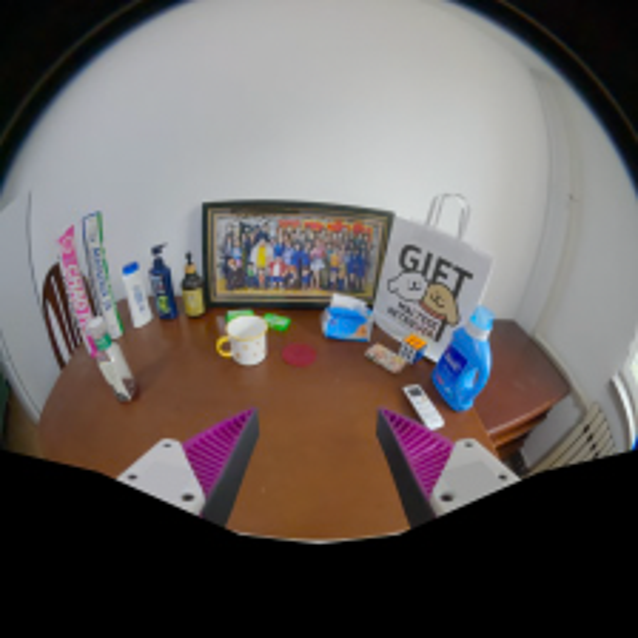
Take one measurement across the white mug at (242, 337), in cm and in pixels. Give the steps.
True size ≈ 11.3 cm
Endpoints: (242, 317), (242, 363)
Apparent size = 363 - 317 = 46 px
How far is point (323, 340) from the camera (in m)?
0.697
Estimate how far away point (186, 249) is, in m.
0.742
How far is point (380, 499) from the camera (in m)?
0.331
